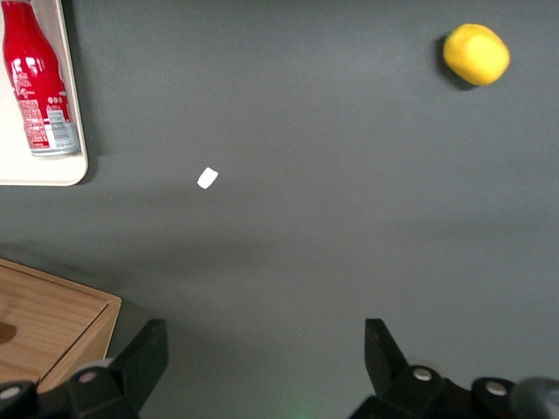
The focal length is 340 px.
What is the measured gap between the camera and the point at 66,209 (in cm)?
46.9

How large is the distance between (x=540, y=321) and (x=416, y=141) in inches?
15.01

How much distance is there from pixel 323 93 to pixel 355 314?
1.111 ft

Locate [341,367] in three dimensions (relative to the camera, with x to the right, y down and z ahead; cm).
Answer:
(9.7, 26.6, 56.6)

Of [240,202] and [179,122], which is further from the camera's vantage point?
[240,202]

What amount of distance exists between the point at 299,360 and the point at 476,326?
298 mm

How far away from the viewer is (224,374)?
1.848 ft

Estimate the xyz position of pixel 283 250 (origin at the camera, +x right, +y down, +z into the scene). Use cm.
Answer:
(0.0, 6.1, 49.7)

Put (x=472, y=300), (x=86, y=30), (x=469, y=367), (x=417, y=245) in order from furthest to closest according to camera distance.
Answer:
(x=469, y=367), (x=472, y=300), (x=417, y=245), (x=86, y=30)

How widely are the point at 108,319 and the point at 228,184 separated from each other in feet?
0.849

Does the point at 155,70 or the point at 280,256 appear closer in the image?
the point at 155,70

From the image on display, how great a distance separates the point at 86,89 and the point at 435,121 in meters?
0.453

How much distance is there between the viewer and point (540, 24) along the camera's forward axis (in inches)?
16.27

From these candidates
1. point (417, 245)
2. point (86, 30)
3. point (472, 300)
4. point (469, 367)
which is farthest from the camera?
point (469, 367)

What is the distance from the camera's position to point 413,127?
44.7 cm

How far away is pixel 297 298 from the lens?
52.2cm

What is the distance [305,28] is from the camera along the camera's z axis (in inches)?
16.02

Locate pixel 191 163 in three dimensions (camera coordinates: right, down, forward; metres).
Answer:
(-0.124, -0.062, 0.453)

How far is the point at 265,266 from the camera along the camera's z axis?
0.504 meters

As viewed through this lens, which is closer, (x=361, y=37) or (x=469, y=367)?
(x=361, y=37)

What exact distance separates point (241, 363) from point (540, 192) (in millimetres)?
528

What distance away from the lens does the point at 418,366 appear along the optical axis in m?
0.099

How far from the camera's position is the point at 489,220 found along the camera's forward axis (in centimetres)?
49.2
